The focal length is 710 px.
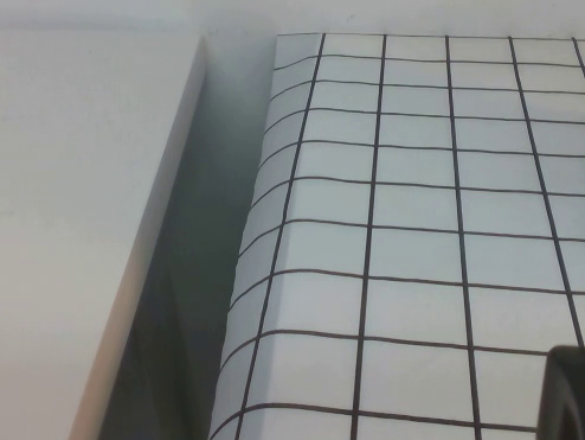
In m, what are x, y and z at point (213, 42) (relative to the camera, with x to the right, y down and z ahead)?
(-0.063, -0.144, 0.580)

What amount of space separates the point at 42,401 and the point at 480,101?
12.95 inches

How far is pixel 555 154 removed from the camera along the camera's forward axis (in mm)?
427

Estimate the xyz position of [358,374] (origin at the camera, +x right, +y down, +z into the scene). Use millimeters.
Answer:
(28, 66, 305)

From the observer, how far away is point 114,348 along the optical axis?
0.336 metres

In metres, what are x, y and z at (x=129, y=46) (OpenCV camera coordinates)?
(-0.125, -0.133, 0.558)

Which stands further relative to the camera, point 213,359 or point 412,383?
point 213,359

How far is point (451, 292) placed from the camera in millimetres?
341

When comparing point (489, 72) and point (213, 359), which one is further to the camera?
point (213, 359)

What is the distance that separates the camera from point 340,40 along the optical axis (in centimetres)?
55.3

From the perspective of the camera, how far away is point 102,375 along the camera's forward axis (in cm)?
31.9

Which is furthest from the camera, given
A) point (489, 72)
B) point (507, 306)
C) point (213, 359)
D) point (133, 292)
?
point (213, 359)

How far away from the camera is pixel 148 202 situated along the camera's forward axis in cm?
40.6

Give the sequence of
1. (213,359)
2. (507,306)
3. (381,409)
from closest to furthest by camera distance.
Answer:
(381,409)
(507,306)
(213,359)

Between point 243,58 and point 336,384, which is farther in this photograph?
point 243,58

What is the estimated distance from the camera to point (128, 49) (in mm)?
554

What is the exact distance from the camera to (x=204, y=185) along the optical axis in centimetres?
66.4

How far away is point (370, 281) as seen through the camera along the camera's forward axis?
0.348 meters

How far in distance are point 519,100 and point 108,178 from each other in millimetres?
271

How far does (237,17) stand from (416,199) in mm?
250

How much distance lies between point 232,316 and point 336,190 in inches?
3.85

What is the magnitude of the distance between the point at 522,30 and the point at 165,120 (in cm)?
28.3

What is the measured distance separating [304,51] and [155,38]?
4.73 inches
